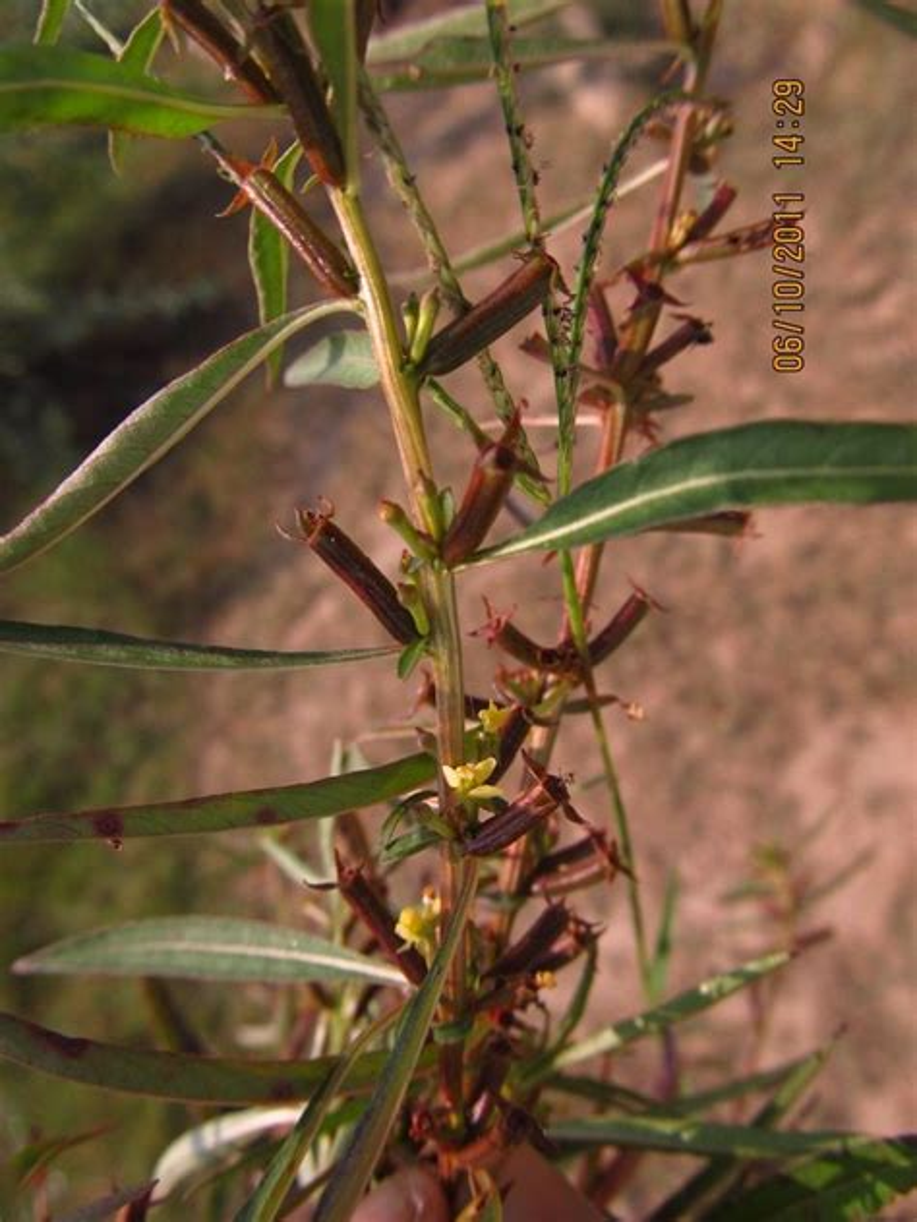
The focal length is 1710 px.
the yellow flower at (420, 925) behind the seed pod at (482, 497) (depth) (m): 0.027
camera-to-elongated seed capsule at (300, 93) distance (m): 0.160
distance camera to the plant stem at (432, 577) (m): 0.176
depth separation the point at (308, 107) to the point at (620, 374) (m): 0.043
depth reading for the narrow lanceolate leaf at (207, 952) (m): 0.229
real distance the seed pod at (482, 497) to the yellow flower at (420, 925) (m): 0.055
deeper object, the point at (440, 58) vs the point at (293, 78): point at (440, 58)
